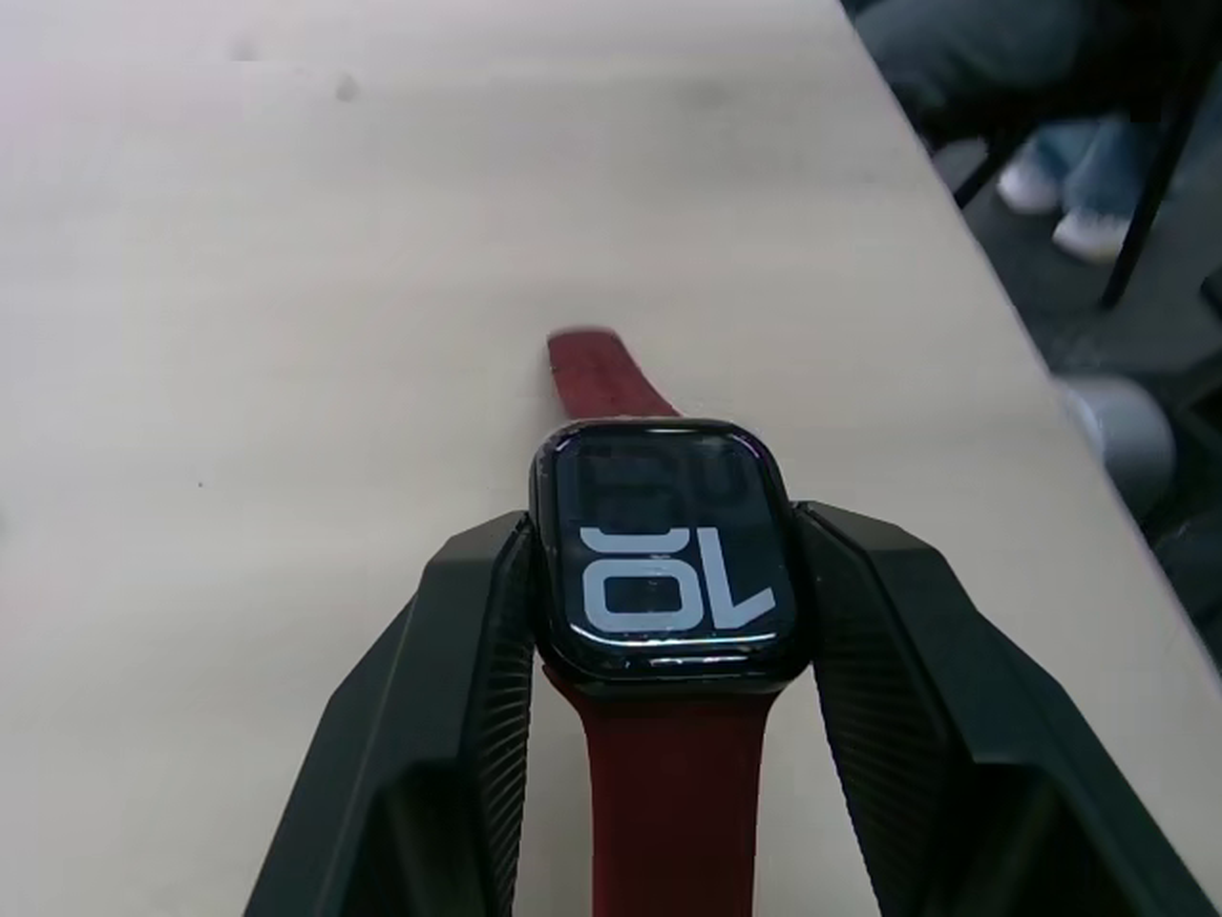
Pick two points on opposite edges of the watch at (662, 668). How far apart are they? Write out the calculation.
Physical span ≈ 2.9 cm
Edge pixels: (548, 672), (805, 664)
Apparent span = sqrt((805 - 548)^2 + (672 - 664)^2) = 257 px
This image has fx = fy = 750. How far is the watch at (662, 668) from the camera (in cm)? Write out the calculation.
Distance from the camera = focal length * physical span / apparent span = 750 * 2.9 / 257 = 8.5 cm
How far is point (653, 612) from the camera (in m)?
0.086
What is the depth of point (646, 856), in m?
0.091
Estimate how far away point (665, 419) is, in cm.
10.8
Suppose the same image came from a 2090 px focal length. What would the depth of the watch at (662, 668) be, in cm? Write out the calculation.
Distance from the camera = focal length * physical span / apparent span = 2090 * 2.9 / 257 = 23.6 cm
